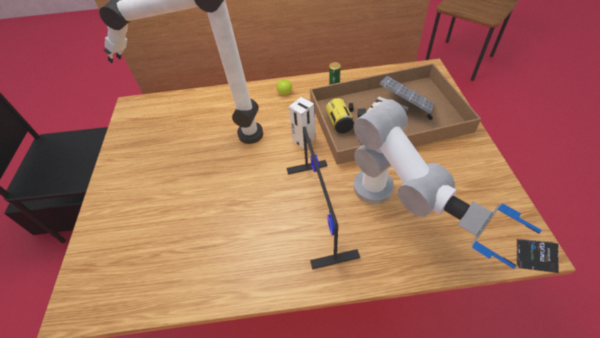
Query: Distance of the can at (334,73) from the lens (feet)?
Result: 5.2
Query: Which has the larger distance to the camera, the jar at (339,115) or the box at (538,255)?
Result: jar
Query: For this image, determine the depth of the point at (384,53). In feet, please.
Result: 6.7
Query: What's the distance to the point at (232,84) from the camera position (feet)?
Result: 4.2
Query: What distance separates the point at (236,269) from the camera (feet)?
Result: 3.7
Query: How far does the camera sit from the point at (344,156) (feet)?
Result: 4.5
Query: Next, the distance between the jar at (339,115) and the can at (334,73). In feet, please.
Result: 0.9
